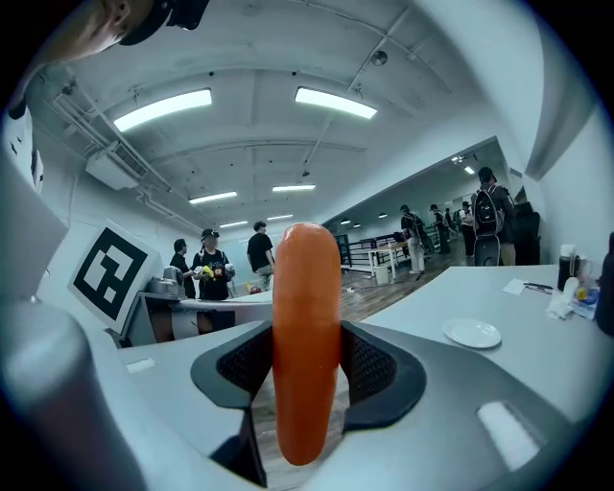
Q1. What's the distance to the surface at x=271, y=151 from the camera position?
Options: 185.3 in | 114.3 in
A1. 114.3 in

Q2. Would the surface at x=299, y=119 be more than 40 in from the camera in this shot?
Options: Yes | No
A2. Yes

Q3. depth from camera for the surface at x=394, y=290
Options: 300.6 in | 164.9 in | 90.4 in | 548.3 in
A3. 90.4 in

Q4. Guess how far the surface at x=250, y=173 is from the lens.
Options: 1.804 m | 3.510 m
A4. 3.510 m

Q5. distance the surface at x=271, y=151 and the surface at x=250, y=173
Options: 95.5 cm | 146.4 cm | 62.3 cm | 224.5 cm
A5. 95.5 cm

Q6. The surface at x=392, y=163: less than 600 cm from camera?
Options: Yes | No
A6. Yes

